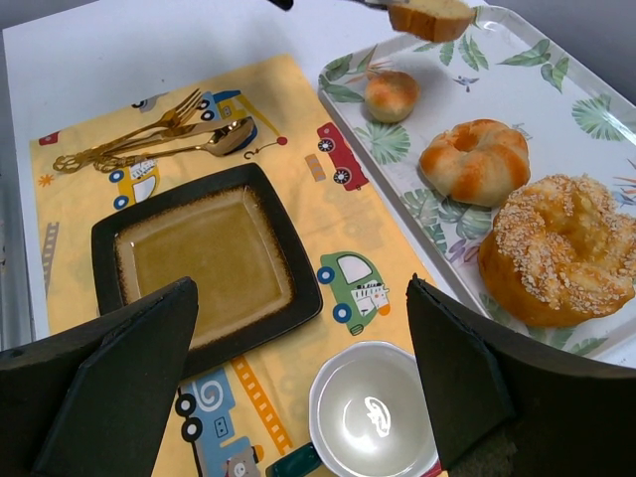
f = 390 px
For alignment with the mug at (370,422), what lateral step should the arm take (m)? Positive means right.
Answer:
+0.049
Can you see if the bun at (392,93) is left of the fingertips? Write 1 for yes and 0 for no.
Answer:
0
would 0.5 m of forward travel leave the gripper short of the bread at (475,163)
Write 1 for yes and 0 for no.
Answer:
0
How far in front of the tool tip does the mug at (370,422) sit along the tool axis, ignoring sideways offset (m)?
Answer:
0.006
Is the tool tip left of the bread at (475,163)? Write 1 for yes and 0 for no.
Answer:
1
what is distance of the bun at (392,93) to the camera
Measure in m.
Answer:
0.447
